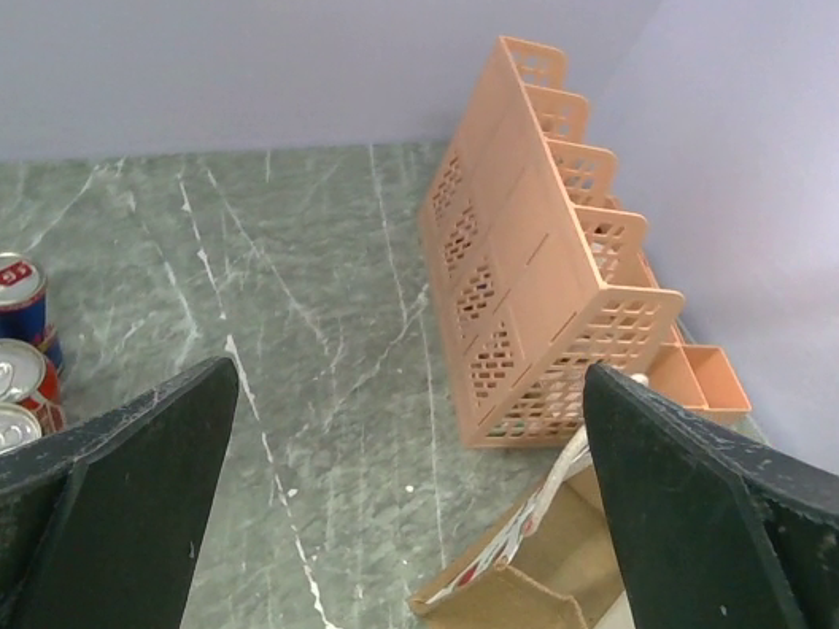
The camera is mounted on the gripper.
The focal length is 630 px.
How much more forward travel do the fingers need to be level with the red beverage can located at column 8, row 370?
6.0 inches

How far apart sideways are the gripper tips and the canvas bag located at column 517, row 604, and in what direction?
2.8 inches right

The canvas bag located at column 517, row 604: still ahead of the fingertips after they advance 0.9 inches in the direction they face? (Y/N)
Y

